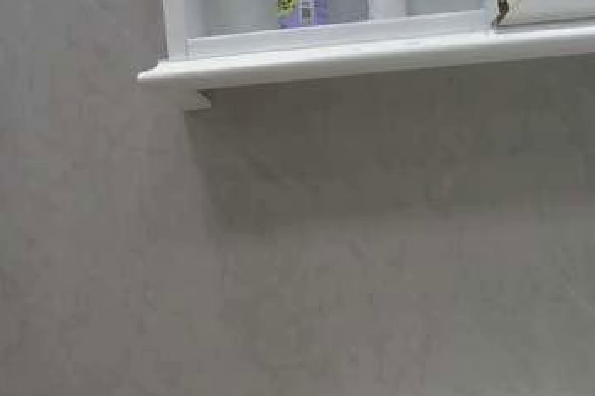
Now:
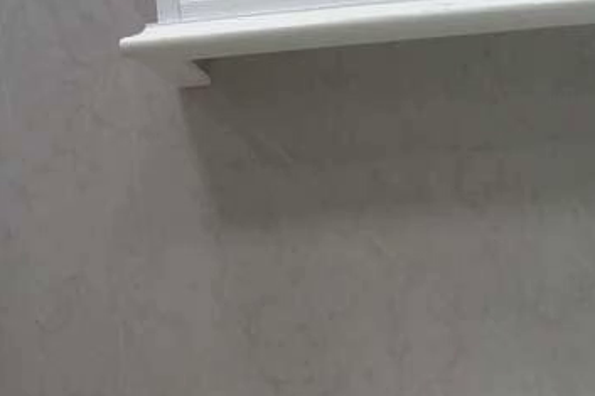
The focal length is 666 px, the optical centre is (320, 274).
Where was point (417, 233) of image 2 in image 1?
[393, 236]
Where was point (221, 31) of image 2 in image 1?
[224, 66]
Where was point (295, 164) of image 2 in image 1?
[286, 177]
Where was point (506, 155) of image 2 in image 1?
[469, 168]
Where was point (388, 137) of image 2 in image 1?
[367, 153]
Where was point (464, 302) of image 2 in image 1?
[434, 295]
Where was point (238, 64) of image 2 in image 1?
[235, 91]
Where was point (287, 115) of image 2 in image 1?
[279, 134]
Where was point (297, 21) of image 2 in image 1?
[288, 58]
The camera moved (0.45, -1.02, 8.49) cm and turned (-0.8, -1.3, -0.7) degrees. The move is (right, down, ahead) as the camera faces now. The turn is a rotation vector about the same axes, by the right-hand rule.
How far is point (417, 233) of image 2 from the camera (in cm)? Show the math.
Match in image 1: (393, 236)
Lens distortion: small
Without the rotation = (393, 236) rotated by (0.8, 1.3, 0.7) degrees = (409, 228)
Parallax in x = 409 - 417 = -8 px, too small to triangulate
Estimated depth ≈ 57.7 cm
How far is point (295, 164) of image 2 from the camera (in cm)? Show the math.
Match in image 1: (286, 177)
Lens distortion: small
Without the rotation = (286, 177) rotated by (0.8, 1.3, 0.7) degrees = (302, 167)
Parallax in x = 302 - 295 = 7 px, too small to triangulate
Estimated depth ≈ 58.1 cm
